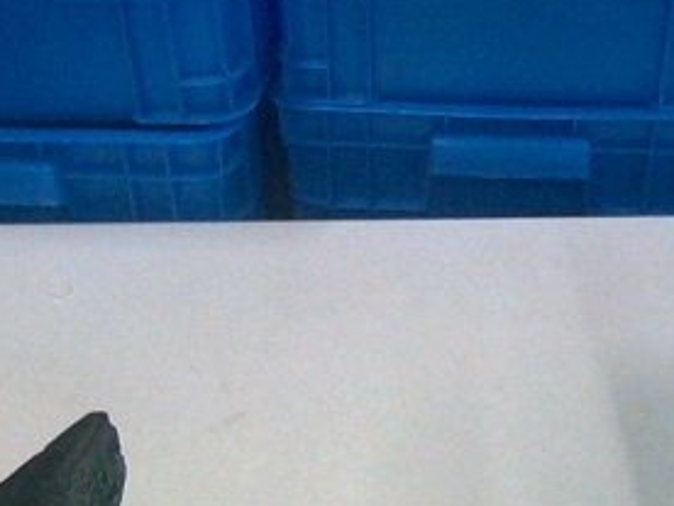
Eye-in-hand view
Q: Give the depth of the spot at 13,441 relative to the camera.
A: 471 mm.
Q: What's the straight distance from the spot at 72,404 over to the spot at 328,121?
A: 251 mm.
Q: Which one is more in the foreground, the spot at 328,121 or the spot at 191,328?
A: The spot at 191,328.
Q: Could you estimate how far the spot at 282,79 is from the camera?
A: 645 mm.
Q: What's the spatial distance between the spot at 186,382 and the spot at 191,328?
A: 42 mm.
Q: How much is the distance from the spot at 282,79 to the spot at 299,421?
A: 261 mm.
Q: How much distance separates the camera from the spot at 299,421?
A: 467 mm.
